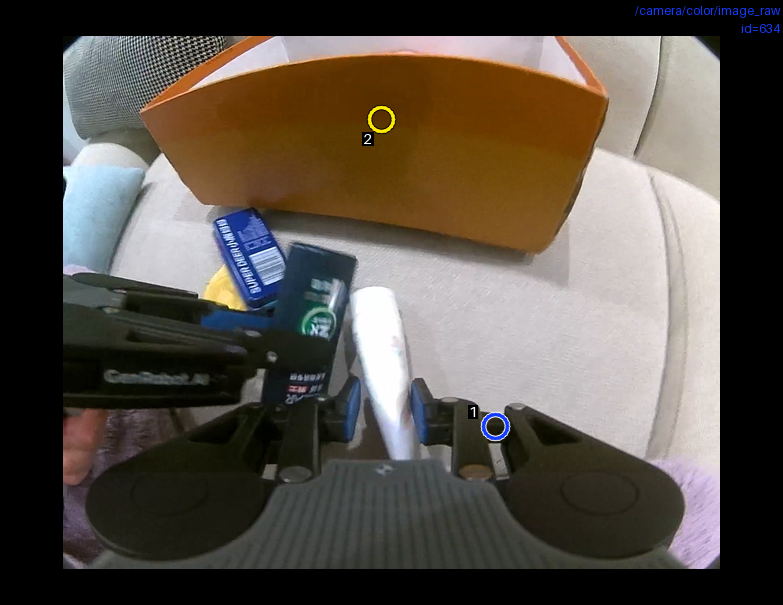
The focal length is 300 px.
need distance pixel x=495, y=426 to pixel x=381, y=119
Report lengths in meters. 0.138 m.
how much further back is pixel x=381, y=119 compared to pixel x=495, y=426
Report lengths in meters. 0.038 m.
